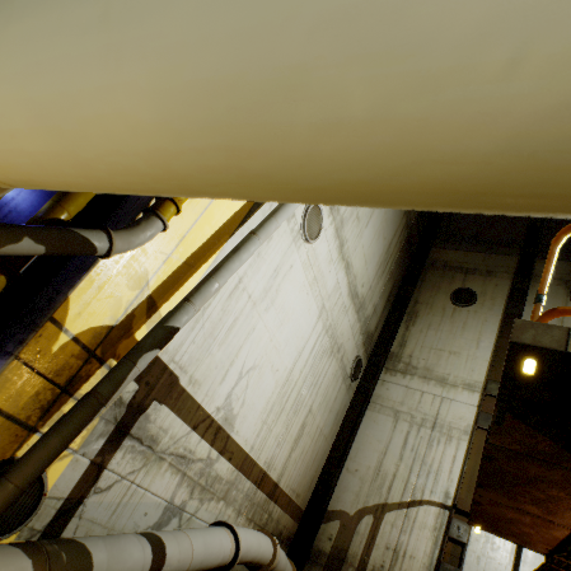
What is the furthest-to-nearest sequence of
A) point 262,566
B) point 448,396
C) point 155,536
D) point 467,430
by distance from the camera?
1. point 448,396
2. point 467,430
3. point 262,566
4. point 155,536

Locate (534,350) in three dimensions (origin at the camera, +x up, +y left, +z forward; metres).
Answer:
(-0.50, -1.83, 3.07)

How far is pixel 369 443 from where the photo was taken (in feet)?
38.1

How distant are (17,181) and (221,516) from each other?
7.50m

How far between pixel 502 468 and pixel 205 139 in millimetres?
5553

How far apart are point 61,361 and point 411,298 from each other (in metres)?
12.7

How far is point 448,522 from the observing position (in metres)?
9.78

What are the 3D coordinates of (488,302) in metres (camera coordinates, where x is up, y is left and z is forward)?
(-0.62, -6.66, 13.77)

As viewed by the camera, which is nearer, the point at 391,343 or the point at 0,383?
the point at 0,383

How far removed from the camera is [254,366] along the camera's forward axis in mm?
7284

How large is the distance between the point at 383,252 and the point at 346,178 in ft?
40.8

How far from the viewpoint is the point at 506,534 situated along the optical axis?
672 centimetres

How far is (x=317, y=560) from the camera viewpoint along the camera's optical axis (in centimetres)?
992

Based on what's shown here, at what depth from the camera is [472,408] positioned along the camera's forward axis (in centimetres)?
1153

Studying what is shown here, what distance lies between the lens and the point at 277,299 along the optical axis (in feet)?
25.0

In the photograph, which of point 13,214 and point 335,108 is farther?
point 13,214

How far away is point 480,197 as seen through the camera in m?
0.56

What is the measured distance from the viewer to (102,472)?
4619 millimetres

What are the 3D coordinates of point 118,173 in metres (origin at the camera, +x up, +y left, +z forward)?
(0.23, 0.35, 0.85)

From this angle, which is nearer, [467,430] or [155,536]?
[155,536]

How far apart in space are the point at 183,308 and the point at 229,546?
10.8 ft

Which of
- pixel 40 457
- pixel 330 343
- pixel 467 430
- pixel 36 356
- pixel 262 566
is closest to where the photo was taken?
pixel 40 457

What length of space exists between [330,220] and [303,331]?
2463mm
